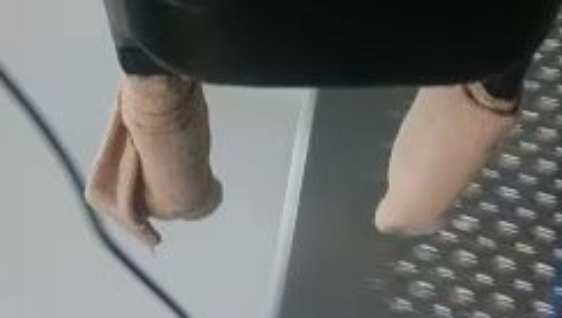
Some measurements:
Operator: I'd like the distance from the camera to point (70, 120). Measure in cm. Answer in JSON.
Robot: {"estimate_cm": 40.4}
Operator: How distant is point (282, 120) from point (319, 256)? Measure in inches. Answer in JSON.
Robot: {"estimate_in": 3.3}
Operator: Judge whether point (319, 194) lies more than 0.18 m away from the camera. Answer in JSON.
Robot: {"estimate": true}
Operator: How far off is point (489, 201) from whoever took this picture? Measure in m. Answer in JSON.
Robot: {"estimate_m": 0.387}
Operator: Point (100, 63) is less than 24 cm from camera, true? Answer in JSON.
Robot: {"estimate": false}
